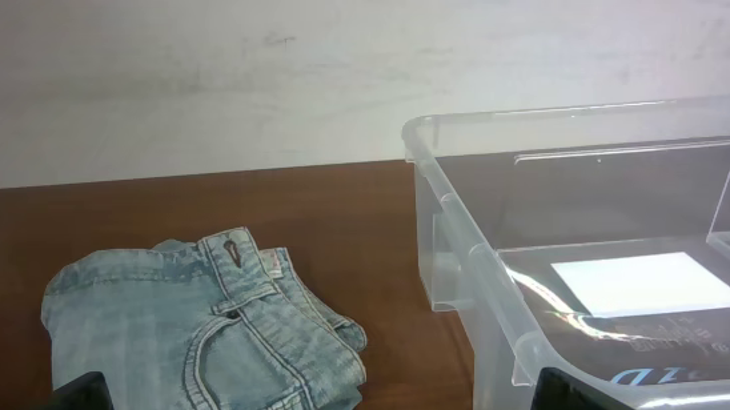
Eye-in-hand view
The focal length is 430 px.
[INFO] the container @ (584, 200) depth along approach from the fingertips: 28.7 cm
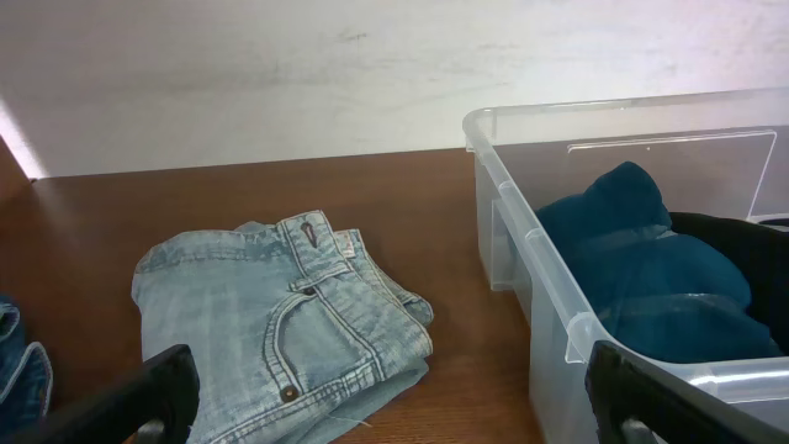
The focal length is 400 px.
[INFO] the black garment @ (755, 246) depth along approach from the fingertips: 18.1 cm
